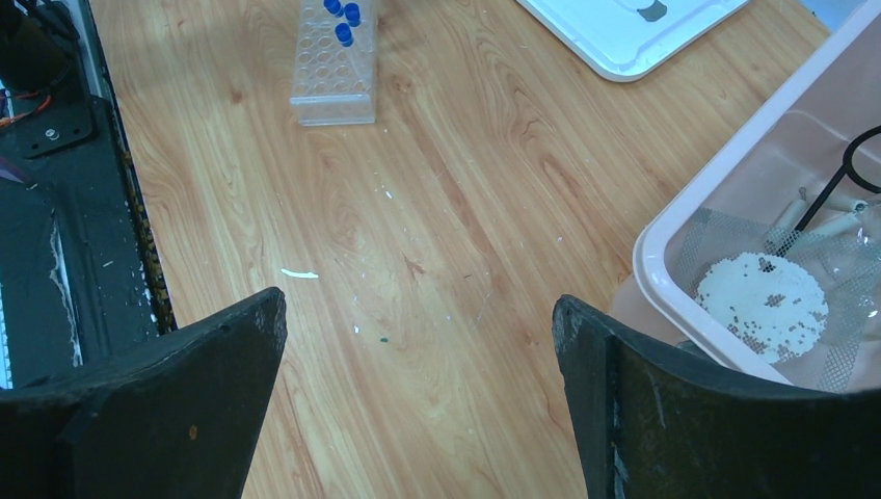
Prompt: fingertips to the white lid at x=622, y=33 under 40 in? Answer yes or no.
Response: Yes.

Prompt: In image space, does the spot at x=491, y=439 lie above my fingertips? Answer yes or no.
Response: No.

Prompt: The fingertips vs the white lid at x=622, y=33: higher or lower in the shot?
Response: Lower.

